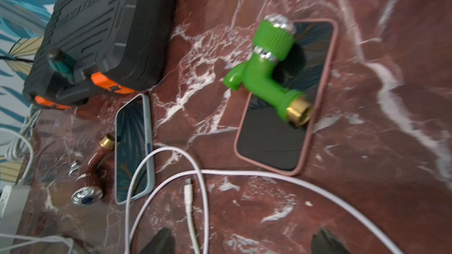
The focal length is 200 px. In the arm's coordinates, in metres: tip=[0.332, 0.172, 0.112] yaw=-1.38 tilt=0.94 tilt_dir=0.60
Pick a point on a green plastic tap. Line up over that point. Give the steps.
Green plastic tap: pixel (274, 40)
Going straight down, the gripper lands at: (297, 224)
Offset right in the picture ≈ 0.003 m
Offset up in the picture ≈ 0.149 m
Picture right, in the arm's axes = (cos(yaw), sin(yaw)) = (cos(-1.38), sin(-1.38)) = (0.190, -0.982)
Picture up, in the arm's axes = (-sin(yaw), cos(yaw)) = (0.982, 0.190)
Move = offset right × picture right + offset up × picture up = 0.003 × (0.190, -0.982) + 0.149 × (0.982, 0.190) = (0.147, 0.025) m
New position = tip + move = (0.332, 0.172) + (0.147, 0.025) = (0.479, 0.197) m
Distance to move = √(0.147² + 0.025²) = 0.149 m
Already lined up (within 0.02 m)? 0.149 ≥ 0.02, so no
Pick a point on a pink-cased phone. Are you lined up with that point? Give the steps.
Pink-cased phone: pixel (296, 171)
Going straight down, the gripper lands at: (297, 224)
Offset right in the picture ≈ 0.005 m
Offset up in the picture ≈ 0.042 m
Picture right, in the arm's axes = (cos(yaw), sin(yaw)) = (cos(-1.38), sin(-1.38)) = (0.190, -0.982)
Picture up, in the arm's axes = (-sin(yaw), cos(yaw)) = (0.982, 0.190)
Move = offset right × picture right + offset up × picture up = 0.005 × (0.190, -0.982) + 0.042 × (0.982, 0.190) = (0.042, 0.003) m
New position = tip + move = (0.332, 0.172) + (0.042, 0.003) = (0.374, 0.175) m
Distance to move = √(0.042² + 0.003²) = 0.042 m
Lined up (within 0.02 m)? 0.042 ≥ 0.02, so no
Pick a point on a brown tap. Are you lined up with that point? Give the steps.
Brown tap: pixel (88, 194)
Going straight down, the gripper lands at: (297, 224)
Offset right in the picture ≈ -0.302 m
Offset up in the picture ≈ 0.026 m
Picture right, in the arm's axes = (cos(yaw), sin(yaw)) = (cos(-1.38), sin(-1.38)) = (0.190, -0.982)
Picture up, in the arm's axes = (-sin(yaw), cos(yaw)) = (0.982, 0.190)
Move = offset right × picture right + offset up × picture up = -0.302 × (0.190, -0.982) + 0.026 × (0.982, 0.190) = (-0.032, 0.302) m
New position = tip + move = (0.332, 0.172) + (-0.032, 0.302) = (0.300, 0.474) m
Distance to move = √((-0.032)² + 0.302²) = 0.304 m
Lined up (within 0.02 m)? 0.304 ≥ 0.02, so no
